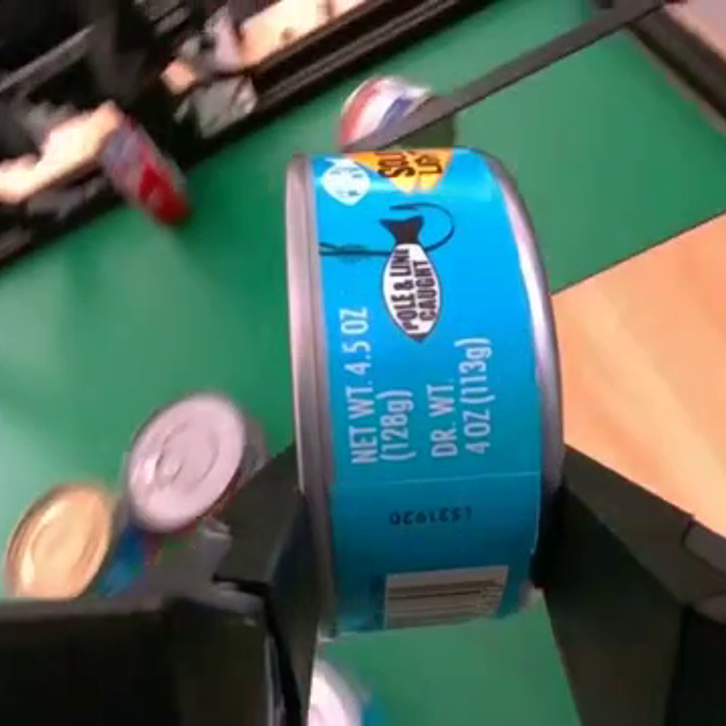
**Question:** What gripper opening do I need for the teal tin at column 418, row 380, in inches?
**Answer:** About 1.4 in.

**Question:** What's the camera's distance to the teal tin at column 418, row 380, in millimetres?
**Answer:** About 87 mm.

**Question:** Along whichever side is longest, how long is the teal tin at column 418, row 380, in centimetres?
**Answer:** About 7.4 cm.

